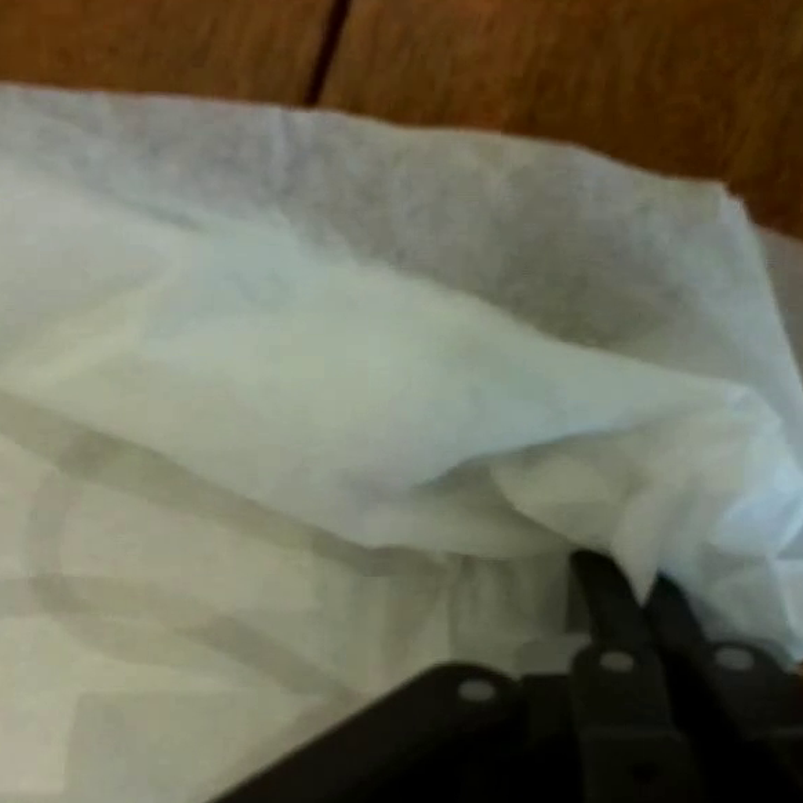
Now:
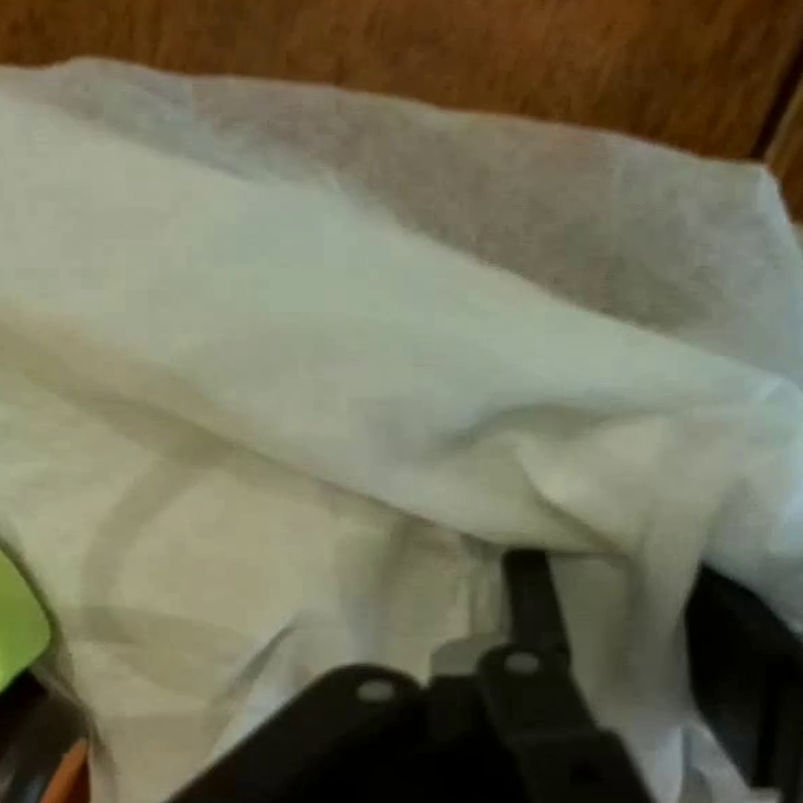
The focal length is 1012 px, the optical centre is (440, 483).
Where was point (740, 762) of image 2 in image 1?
moved
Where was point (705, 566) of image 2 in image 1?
moved
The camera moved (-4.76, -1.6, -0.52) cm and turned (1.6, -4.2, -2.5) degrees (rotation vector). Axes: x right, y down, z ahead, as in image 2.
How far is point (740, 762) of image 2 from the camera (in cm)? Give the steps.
In image 1: it moved, so can't triangulate
Depth ≈ 14.7 cm
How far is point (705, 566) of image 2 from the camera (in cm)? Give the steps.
In image 1: it moved, so can't triangulate
Depth ≈ 15.7 cm
